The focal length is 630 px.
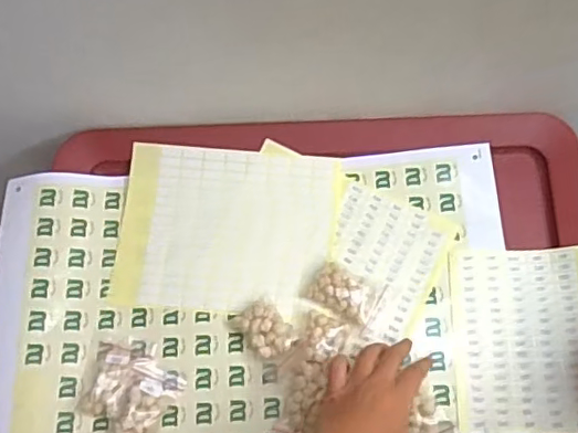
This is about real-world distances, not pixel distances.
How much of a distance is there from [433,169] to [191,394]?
314mm

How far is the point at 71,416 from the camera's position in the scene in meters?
0.570

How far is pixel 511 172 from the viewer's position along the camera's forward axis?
24.16 inches

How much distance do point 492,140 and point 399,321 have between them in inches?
8.10

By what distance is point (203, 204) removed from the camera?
2.075 feet

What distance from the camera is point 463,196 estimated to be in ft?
2.003

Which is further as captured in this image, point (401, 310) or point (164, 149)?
point (164, 149)

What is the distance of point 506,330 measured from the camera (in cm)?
56.4

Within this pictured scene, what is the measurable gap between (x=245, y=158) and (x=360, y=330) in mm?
206

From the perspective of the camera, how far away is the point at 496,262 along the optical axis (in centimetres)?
58.7

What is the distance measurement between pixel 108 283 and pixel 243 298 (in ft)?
0.430

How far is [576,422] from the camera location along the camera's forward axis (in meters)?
0.527

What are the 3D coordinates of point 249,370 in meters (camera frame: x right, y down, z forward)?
(-0.036, 0.140, 0.575)

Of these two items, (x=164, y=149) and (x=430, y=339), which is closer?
(x=430, y=339)

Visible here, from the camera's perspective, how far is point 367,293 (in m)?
0.574

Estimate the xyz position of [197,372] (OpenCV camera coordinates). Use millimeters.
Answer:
(-83, 142, 578)

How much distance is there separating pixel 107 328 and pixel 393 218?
28.9 centimetres

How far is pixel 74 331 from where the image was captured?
59.6 centimetres

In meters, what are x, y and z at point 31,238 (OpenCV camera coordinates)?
(-0.244, 0.021, 0.616)

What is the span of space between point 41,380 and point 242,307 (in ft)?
0.618
